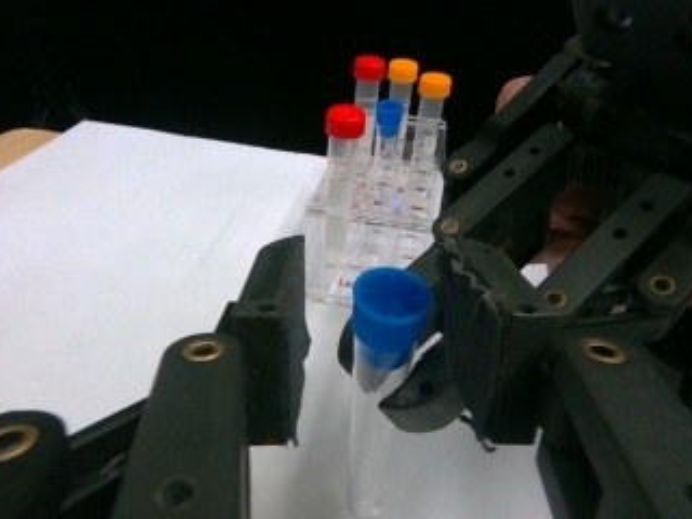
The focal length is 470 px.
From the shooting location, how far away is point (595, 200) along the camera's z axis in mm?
160

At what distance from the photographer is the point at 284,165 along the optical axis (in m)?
0.47

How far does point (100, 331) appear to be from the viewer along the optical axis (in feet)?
0.93

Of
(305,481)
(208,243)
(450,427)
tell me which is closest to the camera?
(305,481)

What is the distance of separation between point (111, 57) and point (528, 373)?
4.302 feet

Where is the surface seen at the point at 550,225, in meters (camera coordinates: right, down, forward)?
(0.070, -0.011, 0.162)

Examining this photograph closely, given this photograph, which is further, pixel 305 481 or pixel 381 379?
pixel 305 481

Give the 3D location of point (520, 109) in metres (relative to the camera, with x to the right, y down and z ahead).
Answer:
(0.054, -0.047, 0.147)

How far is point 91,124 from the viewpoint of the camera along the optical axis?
1.679 feet

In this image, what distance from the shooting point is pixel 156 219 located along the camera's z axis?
14.97 inches

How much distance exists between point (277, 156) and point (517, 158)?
0.36m

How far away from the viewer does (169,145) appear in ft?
1.58

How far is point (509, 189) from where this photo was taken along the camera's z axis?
5.47 inches

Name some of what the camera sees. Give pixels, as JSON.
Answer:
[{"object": "clear rack", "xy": [340, 254]}]

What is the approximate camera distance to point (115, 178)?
0.43 m

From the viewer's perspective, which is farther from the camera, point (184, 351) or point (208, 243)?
point (208, 243)

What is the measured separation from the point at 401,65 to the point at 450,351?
0.29m

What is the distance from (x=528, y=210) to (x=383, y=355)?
69 mm
